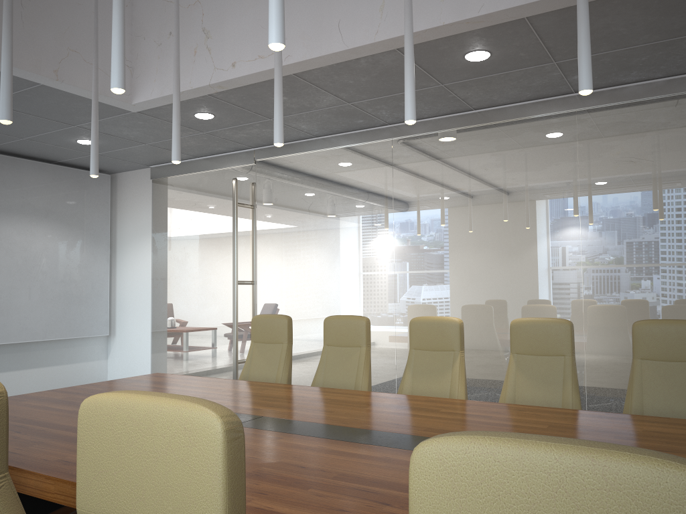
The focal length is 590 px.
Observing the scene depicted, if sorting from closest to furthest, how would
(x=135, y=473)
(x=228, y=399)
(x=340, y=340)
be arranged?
1. (x=135, y=473)
2. (x=228, y=399)
3. (x=340, y=340)

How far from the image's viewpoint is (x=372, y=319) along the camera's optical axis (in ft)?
22.5

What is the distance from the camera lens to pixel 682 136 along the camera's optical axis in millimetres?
5318

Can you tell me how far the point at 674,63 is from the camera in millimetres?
5042

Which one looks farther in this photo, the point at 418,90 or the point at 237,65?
the point at 418,90

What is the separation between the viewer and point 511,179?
20.0 feet

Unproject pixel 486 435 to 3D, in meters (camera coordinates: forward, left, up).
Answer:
(0.86, -0.21, -0.26)

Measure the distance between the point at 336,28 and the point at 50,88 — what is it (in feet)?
9.02

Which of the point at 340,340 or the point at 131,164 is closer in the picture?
the point at 340,340

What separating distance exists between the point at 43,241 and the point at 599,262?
707 cm

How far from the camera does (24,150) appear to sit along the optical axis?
779 centimetres

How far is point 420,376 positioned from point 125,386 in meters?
2.27

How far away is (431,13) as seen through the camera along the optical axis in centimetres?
427

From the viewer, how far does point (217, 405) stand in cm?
116

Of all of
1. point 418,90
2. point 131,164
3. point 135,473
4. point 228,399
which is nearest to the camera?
point 135,473

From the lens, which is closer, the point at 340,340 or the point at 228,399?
the point at 228,399

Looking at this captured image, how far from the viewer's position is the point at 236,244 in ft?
25.4

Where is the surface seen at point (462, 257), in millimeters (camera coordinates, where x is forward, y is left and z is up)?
(6330, -1274, -4)

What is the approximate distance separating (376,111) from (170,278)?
13.4 ft

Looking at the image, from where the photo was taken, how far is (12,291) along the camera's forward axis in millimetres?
7820

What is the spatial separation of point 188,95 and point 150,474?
5013mm

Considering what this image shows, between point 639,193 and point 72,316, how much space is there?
7446 mm

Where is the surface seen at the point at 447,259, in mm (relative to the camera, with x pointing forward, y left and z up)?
(6418, -1125, -25)
